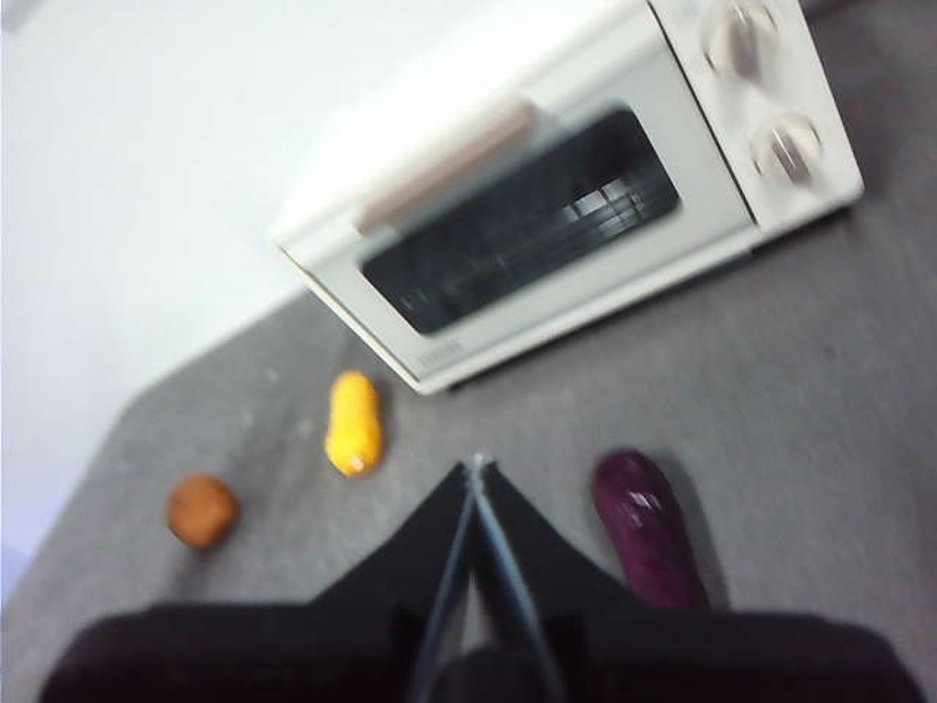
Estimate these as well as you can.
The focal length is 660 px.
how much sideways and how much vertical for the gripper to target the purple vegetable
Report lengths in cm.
8.3 cm to the right / 13.2 cm down
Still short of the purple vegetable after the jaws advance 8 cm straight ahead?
yes
